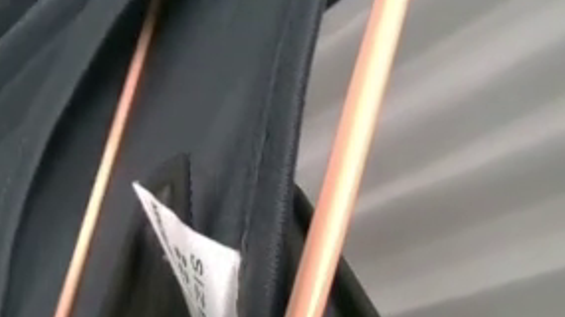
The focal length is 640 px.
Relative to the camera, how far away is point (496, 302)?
129.3cm

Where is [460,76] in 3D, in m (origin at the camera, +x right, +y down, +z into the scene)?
(0.349, -0.164, 1.390)

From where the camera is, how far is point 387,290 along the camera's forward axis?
1.490 meters

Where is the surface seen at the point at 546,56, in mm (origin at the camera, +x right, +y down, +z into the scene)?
(462, -180, 1262)

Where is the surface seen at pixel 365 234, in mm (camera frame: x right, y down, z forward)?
(183, 177, 1519)

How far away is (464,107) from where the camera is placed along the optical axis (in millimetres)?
1378

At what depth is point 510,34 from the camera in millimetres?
1324

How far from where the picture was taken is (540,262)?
1.243 meters

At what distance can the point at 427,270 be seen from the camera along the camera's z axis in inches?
56.60

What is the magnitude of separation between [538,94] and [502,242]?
0.287 meters

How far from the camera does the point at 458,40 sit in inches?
55.82

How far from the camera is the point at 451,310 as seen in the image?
1361 millimetres

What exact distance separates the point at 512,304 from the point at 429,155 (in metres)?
0.339

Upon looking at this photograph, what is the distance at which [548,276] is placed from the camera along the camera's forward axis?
1.223 m

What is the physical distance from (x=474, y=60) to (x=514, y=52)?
8.5cm
